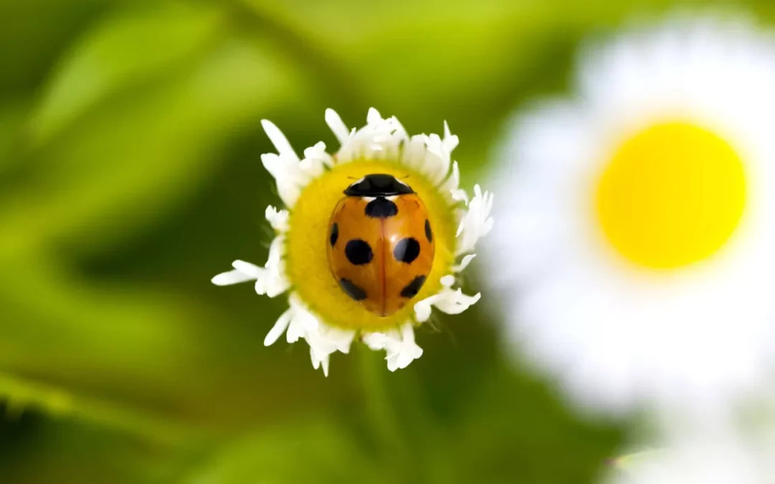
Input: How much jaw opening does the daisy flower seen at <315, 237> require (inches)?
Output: 0.5 inches
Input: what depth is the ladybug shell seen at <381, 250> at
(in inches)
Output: 2.4 inches
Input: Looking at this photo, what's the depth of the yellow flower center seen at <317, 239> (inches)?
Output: 2.4 inches
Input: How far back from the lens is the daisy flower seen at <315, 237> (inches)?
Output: 2.4 inches
